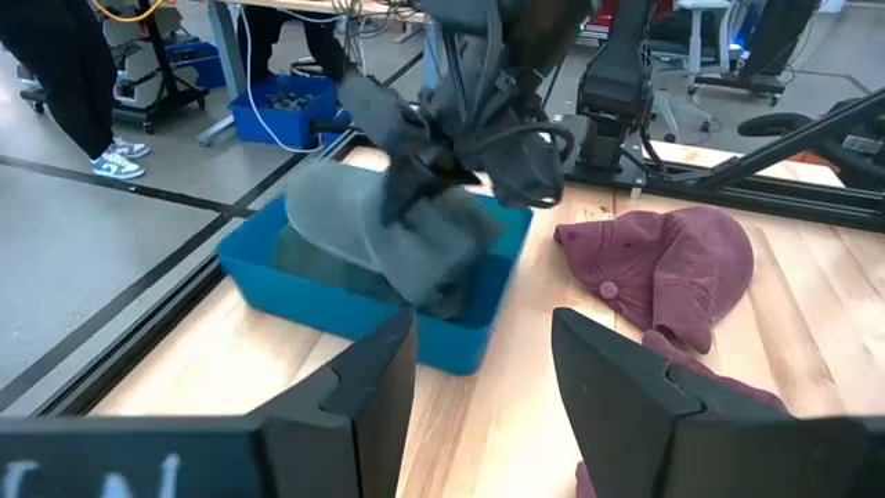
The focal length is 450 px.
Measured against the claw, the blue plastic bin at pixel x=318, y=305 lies left.
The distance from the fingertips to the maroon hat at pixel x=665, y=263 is 40 centimeters.
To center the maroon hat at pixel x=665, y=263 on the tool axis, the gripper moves 21 centimeters to the right and 11 centimeters down.
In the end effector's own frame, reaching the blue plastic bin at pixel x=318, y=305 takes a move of 12 centimeters to the left, 11 centimeters down and 24 centimeters forward.
